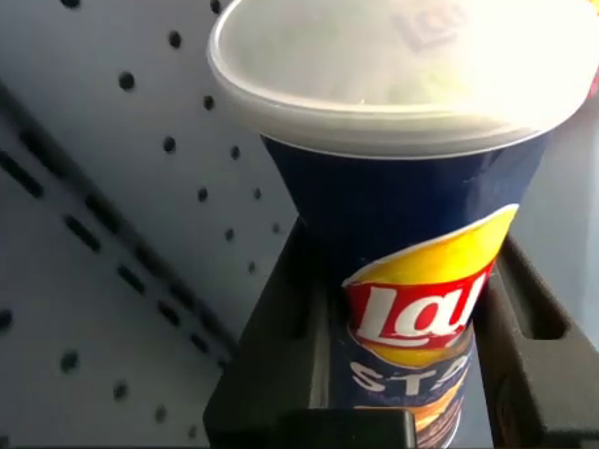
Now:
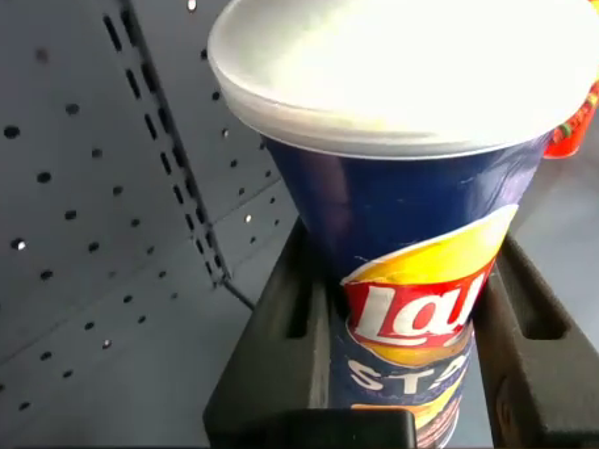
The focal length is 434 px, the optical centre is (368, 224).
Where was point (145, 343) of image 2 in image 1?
out of view
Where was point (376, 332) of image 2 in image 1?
moved
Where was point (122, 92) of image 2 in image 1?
[71, 244]
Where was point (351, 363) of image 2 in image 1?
moved
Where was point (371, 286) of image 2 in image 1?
moved
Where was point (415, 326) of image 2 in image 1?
moved
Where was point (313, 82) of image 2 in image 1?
moved
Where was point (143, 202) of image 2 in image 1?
[157, 371]
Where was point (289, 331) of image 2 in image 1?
on the gripper
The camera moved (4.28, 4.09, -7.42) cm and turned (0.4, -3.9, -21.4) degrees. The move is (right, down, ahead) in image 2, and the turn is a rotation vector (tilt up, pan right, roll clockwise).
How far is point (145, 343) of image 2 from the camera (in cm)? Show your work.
Same point in image 1: out of view, so can't triangulate
Depth by eye: about 29.9 cm
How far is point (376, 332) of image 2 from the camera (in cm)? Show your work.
Same point in image 1: it moved, so can't triangulate
Depth by eye: about 9.6 cm
